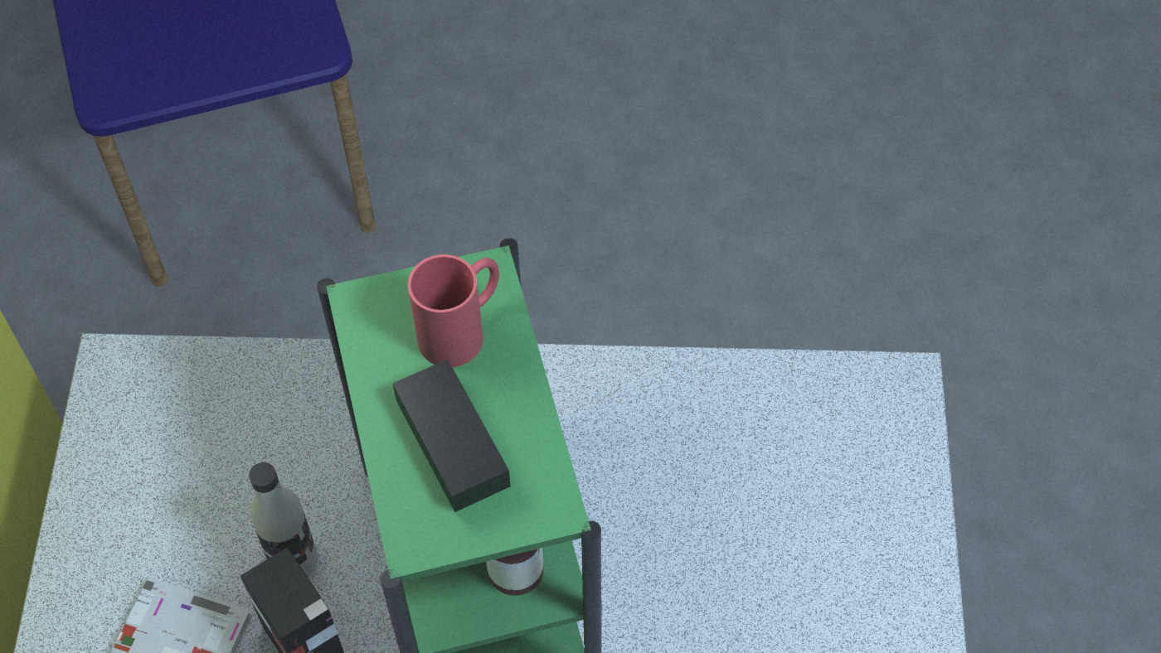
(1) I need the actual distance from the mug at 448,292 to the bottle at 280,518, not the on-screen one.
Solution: 1.3 ft
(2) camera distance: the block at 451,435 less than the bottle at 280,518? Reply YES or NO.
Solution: YES
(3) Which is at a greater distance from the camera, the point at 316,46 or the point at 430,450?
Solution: the point at 316,46
